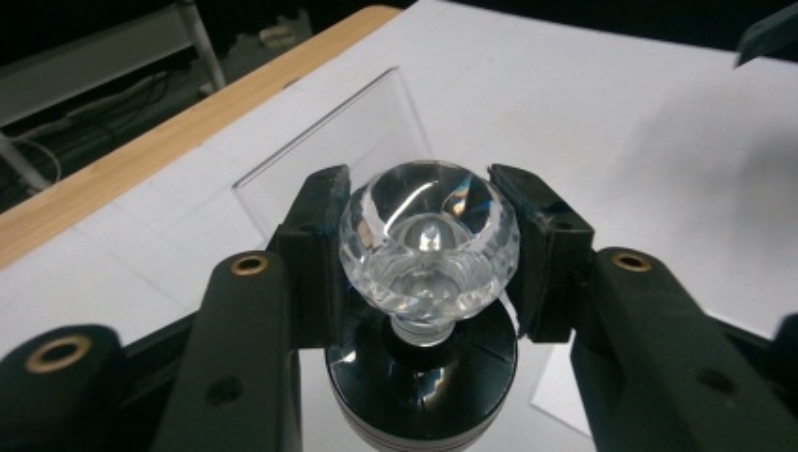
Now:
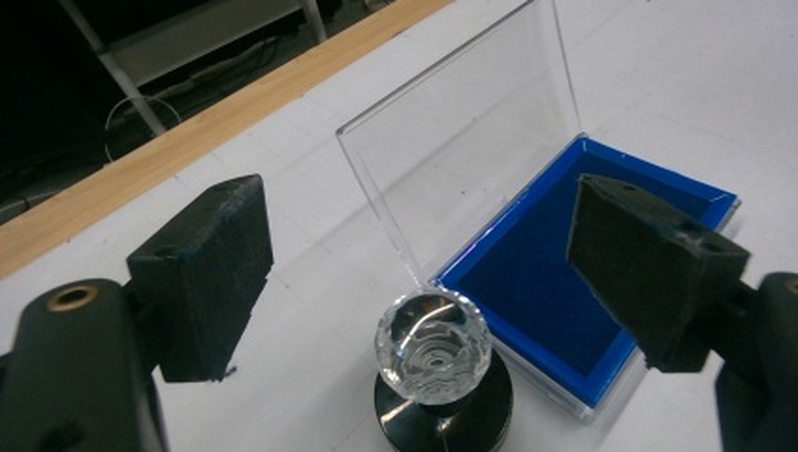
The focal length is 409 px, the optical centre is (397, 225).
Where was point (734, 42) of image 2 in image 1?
[548, 96]
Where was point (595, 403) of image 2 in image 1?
hidden
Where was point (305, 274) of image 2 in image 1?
hidden
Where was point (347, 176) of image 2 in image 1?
[248, 217]
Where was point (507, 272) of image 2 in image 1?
hidden
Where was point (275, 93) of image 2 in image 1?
[173, 141]
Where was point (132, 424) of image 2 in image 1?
on the gripper
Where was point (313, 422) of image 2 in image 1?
hidden
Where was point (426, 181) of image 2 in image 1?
hidden
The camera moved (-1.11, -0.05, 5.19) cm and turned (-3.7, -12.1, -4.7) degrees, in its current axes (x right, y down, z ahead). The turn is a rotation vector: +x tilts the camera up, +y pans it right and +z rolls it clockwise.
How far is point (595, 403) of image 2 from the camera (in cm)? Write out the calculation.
Same point in image 1: hidden, so can't triangulate
Depth by eye ≈ 15.0 cm
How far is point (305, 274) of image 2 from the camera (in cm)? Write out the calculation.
Same point in image 1: hidden, so can't triangulate
Depth by eye ≈ 22.6 cm
